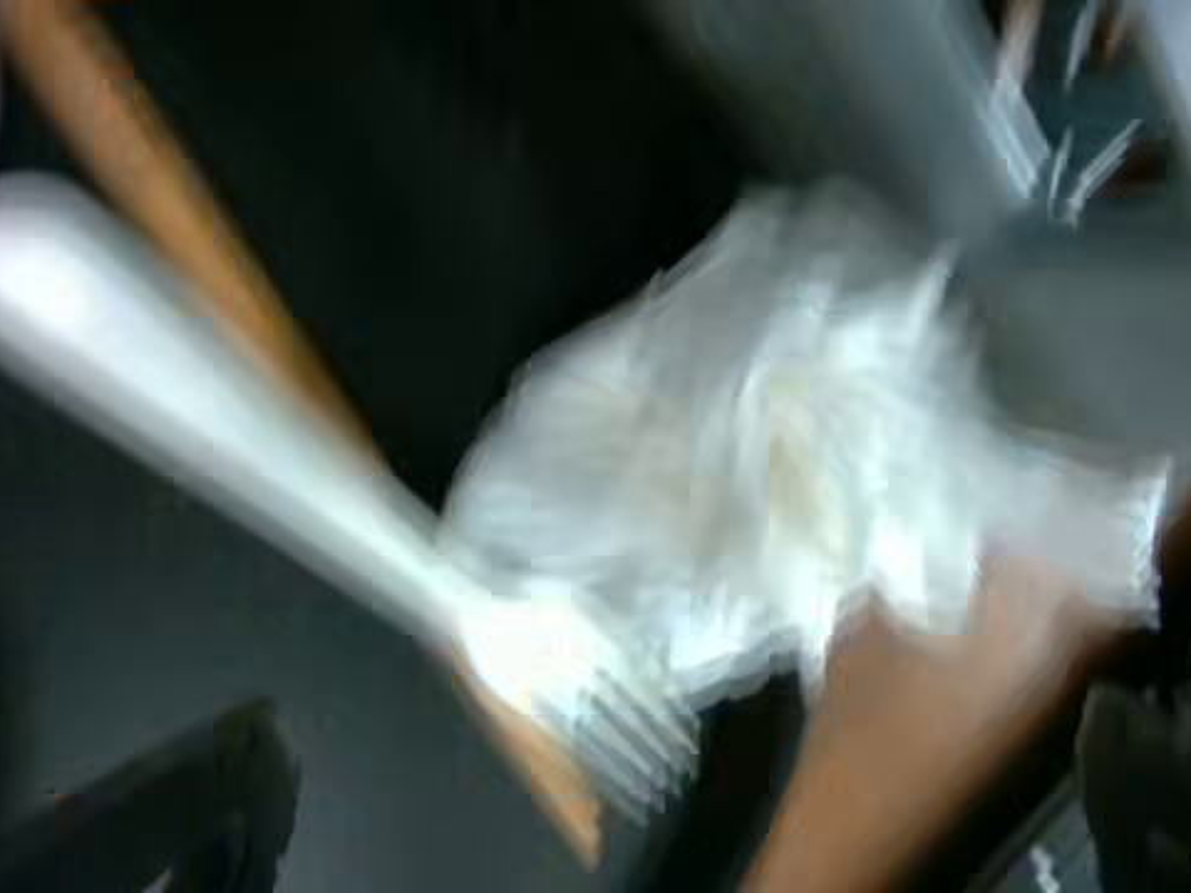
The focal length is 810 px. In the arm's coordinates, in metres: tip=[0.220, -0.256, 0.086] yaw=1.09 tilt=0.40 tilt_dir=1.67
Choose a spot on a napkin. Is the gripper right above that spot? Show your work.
Napkin: pixel (765, 472)
Going straight down, the gripper lands at: (568, 535)
Gap right in the picture ≈ 0.033 m
Gap up in the picture ≈ 0.016 m
Picture right, in the arm's axes = (cos(yaw), sin(yaw)) = (cos(1.09), sin(1.09)) = (0.462, 0.887)
Picture up, in the arm's axes = (-sin(yaw), cos(yaw)) = (-0.887, 0.462)
Move = gap right × picture right + gap up × picture up = 0.033 × (0.462, 0.887) + 0.016 × (-0.887, 0.462) = (0.001, 0.037) m
New position = tip + move = (0.220, -0.256) + (0.001, 0.037) = (0.221, -0.219) m
Distance to move = √(0.001² + 0.037²) = 0.037 m
Lined up (within 0.02 m)? 0.037 ≥ 0.02, so no
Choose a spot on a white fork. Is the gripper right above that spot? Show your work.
White fork: pixel (197, 422)
Going straight down, the gripper lands at: (568, 535)
Gap right in the picture ≈ -0.067 m
Gap up in the picture ≈ 0.024 m
Picture right, in the arm's axes = (cos(yaw), sin(yaw)) = (cos(1.09), sin(1.09)) = (0.462, 0.887)
Picture up, in the arm's axes = (-sin(yaw), cos(yaw)) = (-0.887, 0.462)
Move = gap right × picture right + gap up × picture up = -0.067 × (0.462, 0.887) + 0.024 × (-0.887, 0.462) = (-0.052, -0.048) m
New position = tip + move = (0.220, -0.256) + (-0.052, -0.048) = (0.168, -0.304) m
Distance to move = √((-0.052)² + (-0.048)²) = 0.071 m
Lined up (within 0.02 m)? 0.071 ≥ 0.02, so no
